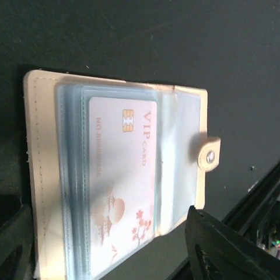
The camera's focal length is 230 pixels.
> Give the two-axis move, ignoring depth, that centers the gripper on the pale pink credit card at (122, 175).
0.006 m to the right / 0.004 m up
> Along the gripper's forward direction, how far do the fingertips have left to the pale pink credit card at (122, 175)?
Around 0.028 m
